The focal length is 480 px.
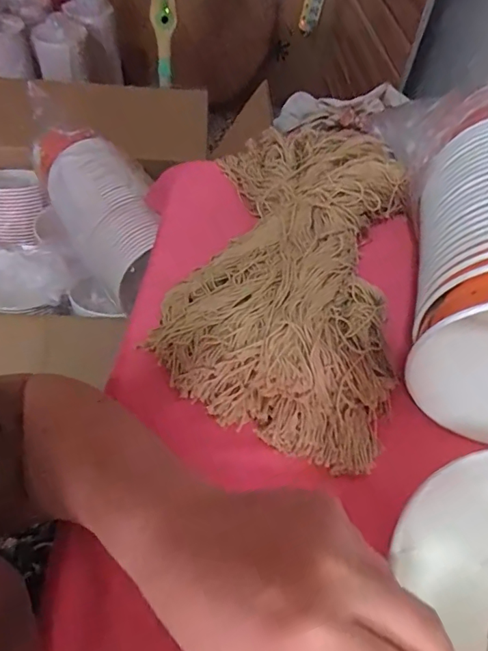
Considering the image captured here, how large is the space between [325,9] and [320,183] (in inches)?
79.68

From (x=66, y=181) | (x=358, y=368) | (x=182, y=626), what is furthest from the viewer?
(x=66, y=181)

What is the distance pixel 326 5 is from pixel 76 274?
1869 millimetres

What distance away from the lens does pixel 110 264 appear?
85.4 cm

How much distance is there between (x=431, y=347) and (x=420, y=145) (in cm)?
22.2

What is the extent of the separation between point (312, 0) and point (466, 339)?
2.032m

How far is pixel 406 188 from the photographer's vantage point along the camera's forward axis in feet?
1.743

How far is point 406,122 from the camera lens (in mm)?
606

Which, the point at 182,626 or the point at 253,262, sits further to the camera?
the point at 253,262

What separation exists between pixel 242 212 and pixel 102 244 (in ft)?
1.186

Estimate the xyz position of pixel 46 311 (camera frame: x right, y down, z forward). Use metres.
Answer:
(-0.347, -0.025, 0.850)

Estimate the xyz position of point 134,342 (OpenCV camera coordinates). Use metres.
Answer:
(-0.099, 0.015, 0.439)

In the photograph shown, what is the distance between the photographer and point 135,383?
421 mm

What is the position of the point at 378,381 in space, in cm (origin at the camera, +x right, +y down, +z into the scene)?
(11.1, 4.6, 39.6)

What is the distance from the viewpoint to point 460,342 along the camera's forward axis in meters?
0.490

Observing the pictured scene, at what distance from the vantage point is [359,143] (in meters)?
0.557

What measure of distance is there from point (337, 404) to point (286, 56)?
2234 mm

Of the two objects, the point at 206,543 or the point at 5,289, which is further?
the point at 5,289

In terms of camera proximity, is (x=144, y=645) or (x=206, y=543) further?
(x=144, y=645)

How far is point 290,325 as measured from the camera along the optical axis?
1.300 ft

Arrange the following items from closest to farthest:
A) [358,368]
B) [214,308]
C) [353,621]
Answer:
[353,621], [358,368], [214,308]

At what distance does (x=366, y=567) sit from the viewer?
174mm

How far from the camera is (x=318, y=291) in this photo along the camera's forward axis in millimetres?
403
